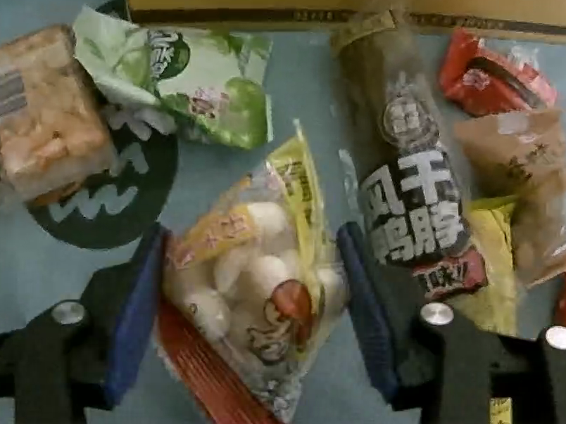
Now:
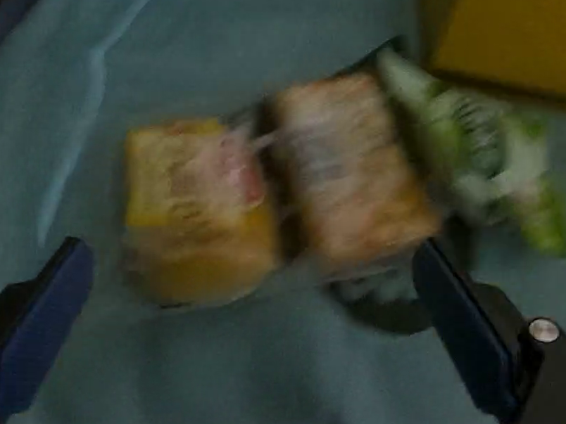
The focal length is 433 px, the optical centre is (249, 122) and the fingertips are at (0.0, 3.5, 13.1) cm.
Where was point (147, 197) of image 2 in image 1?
out of view
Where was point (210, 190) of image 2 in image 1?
out of view
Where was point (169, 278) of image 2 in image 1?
out of view
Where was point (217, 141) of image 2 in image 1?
out of view
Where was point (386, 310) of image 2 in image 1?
[91, 226]
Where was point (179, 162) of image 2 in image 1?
out of view
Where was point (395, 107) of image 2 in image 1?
[83, 48]
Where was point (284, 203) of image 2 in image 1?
out of view
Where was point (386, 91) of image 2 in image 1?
[75, 37]
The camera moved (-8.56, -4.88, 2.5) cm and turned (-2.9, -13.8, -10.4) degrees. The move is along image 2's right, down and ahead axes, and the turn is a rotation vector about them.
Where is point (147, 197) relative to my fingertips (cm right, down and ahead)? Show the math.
In image 1: out of view, so can't triangulate
Depth ≈ 14.1 cm
Right of the camera = (x − centre x) × depth / focal length = (147 − 249) × 14.1 / 433 = -3.3 cm
Down from the camera = (y − centre y) × depth / focal length = (197 − 122) × 14.1 / 433 = 2.4 cm
Offset = (right, down, depth) − fingertips = (-3.3, 2.4, 14.1) − (0.0, 3.5, 13.1) = (-3.3, -1.1, 1.0) cm
Would the fingertips close on that exact spot? maybe
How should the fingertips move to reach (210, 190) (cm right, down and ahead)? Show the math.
In image 1: out of view, so can't triangulate
Depth ≈ 14.7 cm
Right of the camera = (x − centre x) × depth / focal length = (210 − 249) × 14.7 / 433 = -1.3 cm
Down from the camera = (y − centre y) × depth / focal length = (190 − 122) × 14.7 / 433 = 2.3 cm
Offset = (right, down, depth) − fingertips = (-1.3, 2.3, 14.7) − (0.0, 3.5, 13.1) = (-1.3, -1.2, 1.6) cm
Would the fingertips close on that exact spot? no
